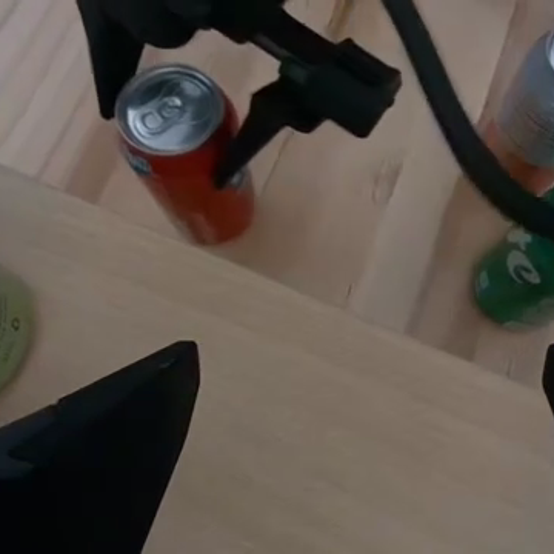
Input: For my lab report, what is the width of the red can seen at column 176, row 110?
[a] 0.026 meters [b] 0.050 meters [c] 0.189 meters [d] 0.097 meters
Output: [b] 0.050 meters
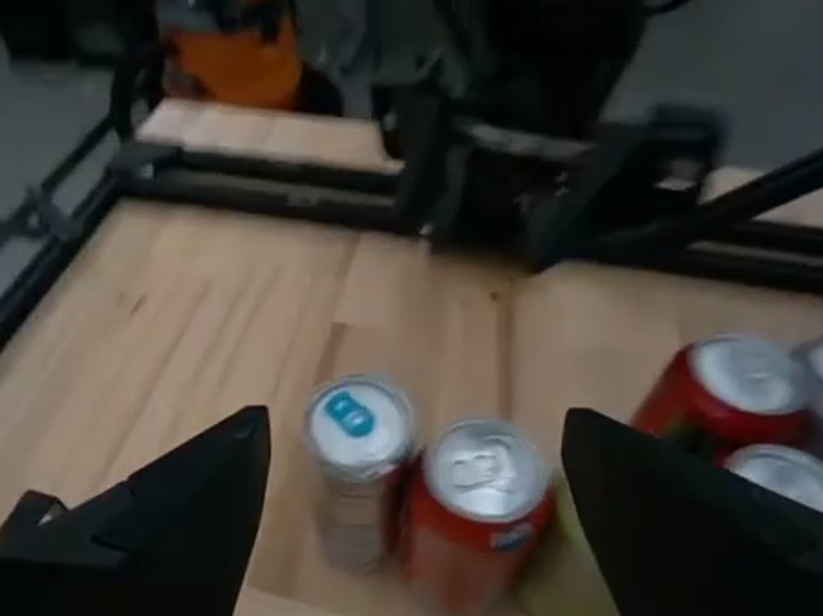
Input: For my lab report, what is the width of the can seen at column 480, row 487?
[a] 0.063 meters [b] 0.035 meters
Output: [a] 0.063 meters
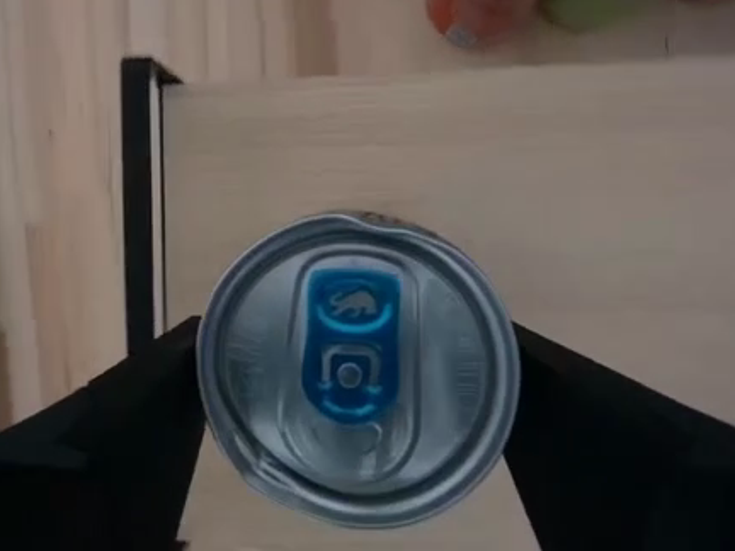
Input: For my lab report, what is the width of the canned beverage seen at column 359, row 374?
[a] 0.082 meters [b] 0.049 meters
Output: [b] 0.049 meters
